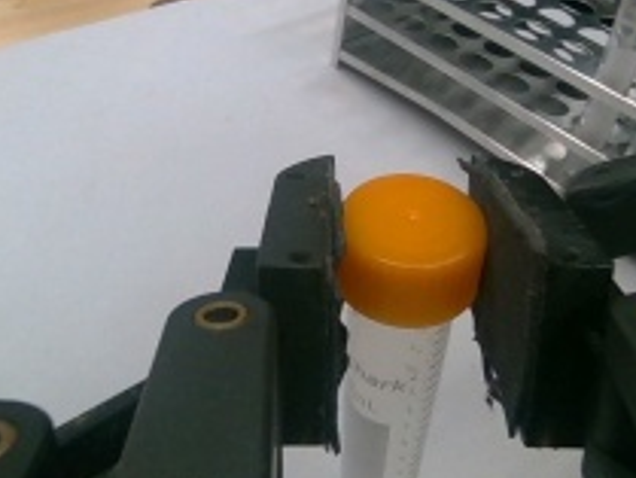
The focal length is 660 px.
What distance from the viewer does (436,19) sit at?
367mm

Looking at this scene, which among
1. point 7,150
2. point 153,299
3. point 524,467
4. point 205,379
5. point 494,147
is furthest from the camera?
point 494,147

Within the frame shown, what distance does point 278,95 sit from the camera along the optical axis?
14.60 inches

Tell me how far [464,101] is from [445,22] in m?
0.049

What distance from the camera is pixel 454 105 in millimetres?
353

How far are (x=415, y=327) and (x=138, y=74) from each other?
31.8 cm

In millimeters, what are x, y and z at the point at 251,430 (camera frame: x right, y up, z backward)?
(-6, -16, -56)

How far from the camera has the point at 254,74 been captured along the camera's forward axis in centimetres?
38.2

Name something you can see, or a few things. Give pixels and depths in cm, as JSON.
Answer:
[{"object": "orange cap", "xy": [415, 245], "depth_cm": 8.7}]

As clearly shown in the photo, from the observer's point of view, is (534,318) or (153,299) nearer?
(534,318)

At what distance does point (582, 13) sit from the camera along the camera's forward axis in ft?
1.080

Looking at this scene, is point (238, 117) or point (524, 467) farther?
point (238, 117)

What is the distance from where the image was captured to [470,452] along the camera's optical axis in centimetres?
23.5

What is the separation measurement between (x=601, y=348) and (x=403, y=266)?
0.025 metres

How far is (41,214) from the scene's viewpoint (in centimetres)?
28.5

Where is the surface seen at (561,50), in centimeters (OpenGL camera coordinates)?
(11.4, 8.8, -30.1)

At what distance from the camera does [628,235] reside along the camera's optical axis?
0.488 ft

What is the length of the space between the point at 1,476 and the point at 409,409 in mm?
60
